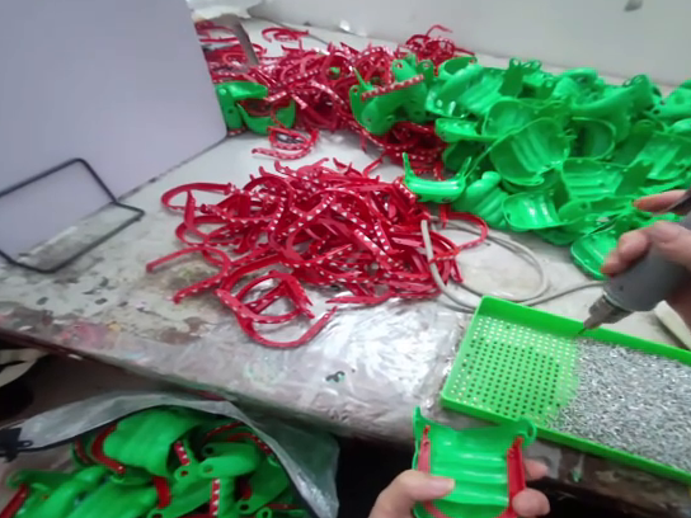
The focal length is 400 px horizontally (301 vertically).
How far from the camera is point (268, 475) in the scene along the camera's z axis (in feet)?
1.542

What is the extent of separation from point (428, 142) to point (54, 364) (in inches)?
40.58

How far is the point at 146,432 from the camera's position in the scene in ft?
1.528

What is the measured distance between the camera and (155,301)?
43.4 centimetres

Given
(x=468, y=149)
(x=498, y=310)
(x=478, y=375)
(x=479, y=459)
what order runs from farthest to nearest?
(x=468, y=149) → (x=498, y=310) → (x=478, y=375) → (x=479, y=459)

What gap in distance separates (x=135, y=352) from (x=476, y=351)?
323 millimetres

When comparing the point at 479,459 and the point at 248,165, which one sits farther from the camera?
the point at 248,165

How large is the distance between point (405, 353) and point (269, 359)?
131 millimetres

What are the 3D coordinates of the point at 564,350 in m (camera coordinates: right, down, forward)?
(0.220, 0.121, 0.367)

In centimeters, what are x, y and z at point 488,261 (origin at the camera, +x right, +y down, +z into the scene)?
(18.0, 0.5, 48.2)

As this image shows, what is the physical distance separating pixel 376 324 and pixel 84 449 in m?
0.420

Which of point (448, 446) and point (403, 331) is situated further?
point (403, 331)

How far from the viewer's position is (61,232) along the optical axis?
522 millimetres

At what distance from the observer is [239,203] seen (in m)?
0.519

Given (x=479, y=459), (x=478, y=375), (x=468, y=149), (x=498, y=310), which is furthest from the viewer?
(x=468, y=149)

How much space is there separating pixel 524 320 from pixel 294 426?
1.036ft

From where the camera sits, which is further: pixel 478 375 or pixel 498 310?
pixel 498 310

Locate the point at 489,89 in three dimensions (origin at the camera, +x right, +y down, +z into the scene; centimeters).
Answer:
(22.4, -34.0, 62.5)

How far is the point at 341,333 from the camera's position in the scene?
399mm

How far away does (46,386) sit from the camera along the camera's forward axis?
3.147ft

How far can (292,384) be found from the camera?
36.1cm

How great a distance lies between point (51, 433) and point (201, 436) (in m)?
0.152

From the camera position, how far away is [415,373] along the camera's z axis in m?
0.360
